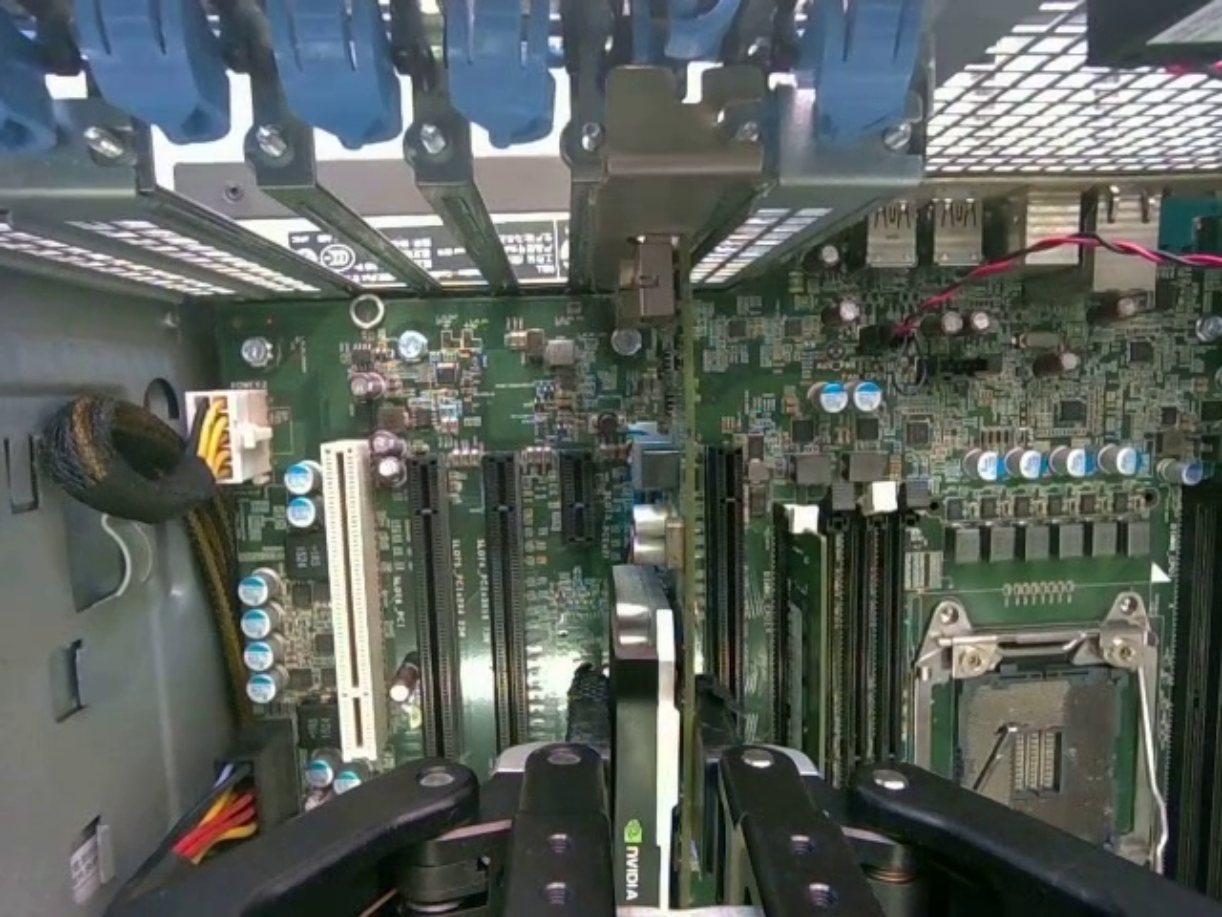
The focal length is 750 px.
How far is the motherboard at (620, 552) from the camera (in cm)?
21.9
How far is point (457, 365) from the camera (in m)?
0.21
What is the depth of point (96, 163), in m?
0.09
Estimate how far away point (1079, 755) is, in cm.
22.7
